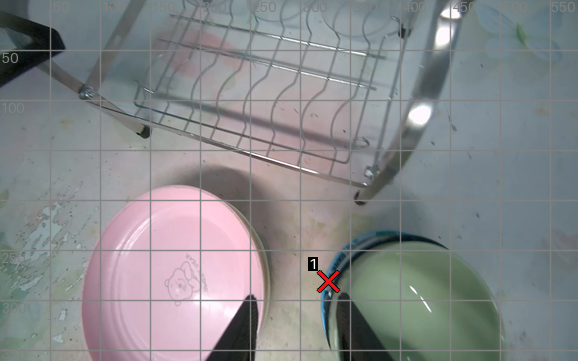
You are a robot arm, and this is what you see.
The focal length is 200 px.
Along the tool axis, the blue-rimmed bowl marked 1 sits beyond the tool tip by 2.4 inches.
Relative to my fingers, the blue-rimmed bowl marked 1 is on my right.
